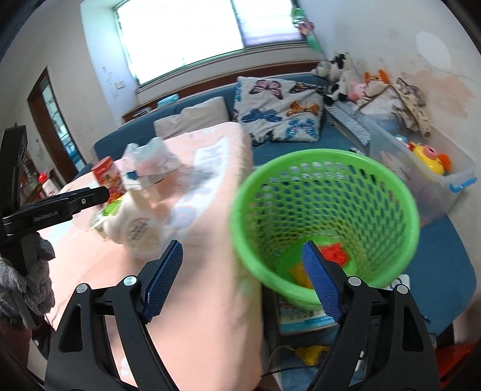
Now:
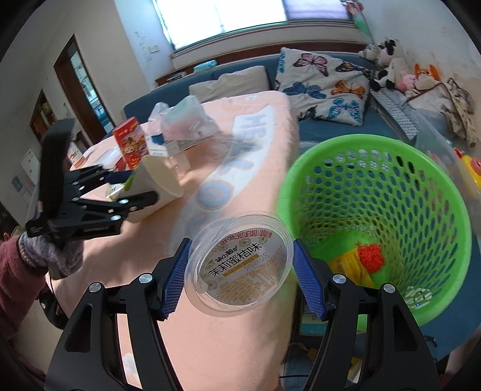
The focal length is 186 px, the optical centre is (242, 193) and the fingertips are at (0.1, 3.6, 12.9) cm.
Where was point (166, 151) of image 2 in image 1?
[139, 185]
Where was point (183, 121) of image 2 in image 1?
[152, 159]
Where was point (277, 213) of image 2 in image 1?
[231, 226]
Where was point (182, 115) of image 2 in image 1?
[151, 154]
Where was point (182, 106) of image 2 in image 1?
[150, 146]
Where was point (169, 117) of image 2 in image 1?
[140, 156]
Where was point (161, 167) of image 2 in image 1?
[136, 198]
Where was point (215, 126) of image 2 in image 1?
[179, 160]
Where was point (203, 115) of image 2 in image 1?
[167, 152]
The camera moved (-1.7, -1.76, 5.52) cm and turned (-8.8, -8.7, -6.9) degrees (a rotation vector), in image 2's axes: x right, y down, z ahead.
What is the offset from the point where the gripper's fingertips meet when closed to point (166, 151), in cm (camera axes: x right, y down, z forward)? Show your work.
Match in image 1: (139, 185)
Lens distortion: too large to triangulate
Depth by eye: about 26.3 cm
Right of the camera: about -11.7 cm
Down from the camera: about -6.6 cm
From the fingertips = (right, down, depth) - fingertips = (-11.7, -6.6, 26.3) - (0.1, 3.6, 12.9) = (-11.8, -10.2, 13.4) cm
Would closing now pinch that exact spot? no
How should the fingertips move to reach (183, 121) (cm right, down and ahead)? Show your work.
Match in image 1: (152, 159)
Lens distortion: small
With the camera's turn undone = (152, 159) rotated by (8.8, 8.7, 6.9) degrees = (188, 122)
Disparity in x = 188 - 183 = 5 px, too small to triangulate
Depth by eye: about 23.0 cm
Right of the camera: about -7.9 cm
Down from the camera: about -9.8 cm
From the fingertips = (right, down, depth) - fingertips = (-7.9, -9.8, 23.0) - (0.1, 3.6, 12.9) = (-8.0, -13.4, 10.1) cm
Would closing now pinch that exact spot? no
